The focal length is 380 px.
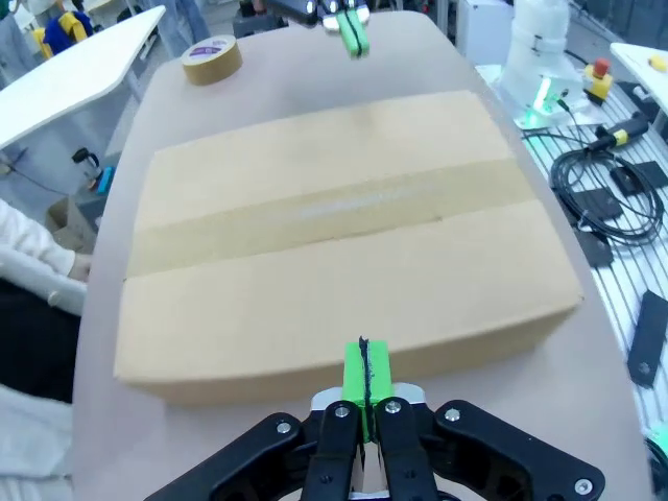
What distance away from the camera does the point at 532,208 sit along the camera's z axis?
271 millimetres

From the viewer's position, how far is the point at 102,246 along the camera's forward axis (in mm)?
452

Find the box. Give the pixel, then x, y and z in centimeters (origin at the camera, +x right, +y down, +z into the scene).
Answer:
(344, 231), at (1.0, -1.7, 28.3)

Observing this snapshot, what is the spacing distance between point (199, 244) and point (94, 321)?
0.227 m

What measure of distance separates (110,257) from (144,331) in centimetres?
24.0

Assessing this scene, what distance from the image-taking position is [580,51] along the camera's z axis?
197.5cm

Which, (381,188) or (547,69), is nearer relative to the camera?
(381,188)

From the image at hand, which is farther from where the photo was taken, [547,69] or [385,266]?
[547,69]

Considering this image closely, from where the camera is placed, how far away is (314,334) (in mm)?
247

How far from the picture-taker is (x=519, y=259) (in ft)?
0.827

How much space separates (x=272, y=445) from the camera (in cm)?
8.8

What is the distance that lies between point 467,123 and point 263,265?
0.746ft

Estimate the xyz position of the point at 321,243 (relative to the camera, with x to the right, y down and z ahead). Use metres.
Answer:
(-0.007, -0.008, 0.280)

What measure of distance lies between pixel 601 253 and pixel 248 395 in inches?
21.37

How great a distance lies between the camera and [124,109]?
7.260ft

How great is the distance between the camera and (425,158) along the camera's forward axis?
0.310 metres

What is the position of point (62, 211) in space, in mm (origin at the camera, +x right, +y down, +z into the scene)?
(-1400, -221, 1607)

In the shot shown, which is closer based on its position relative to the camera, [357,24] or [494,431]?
[494,431]
